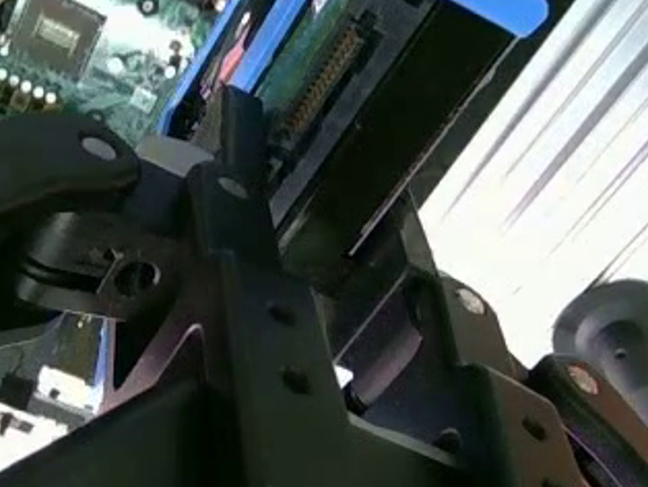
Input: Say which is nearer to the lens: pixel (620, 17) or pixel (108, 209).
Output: pixel (108, 209)
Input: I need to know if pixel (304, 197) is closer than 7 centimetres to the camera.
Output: nope
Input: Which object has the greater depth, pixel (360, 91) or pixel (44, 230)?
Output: pixel (360, 91)
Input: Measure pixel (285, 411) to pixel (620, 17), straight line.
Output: 43.5 centimetres
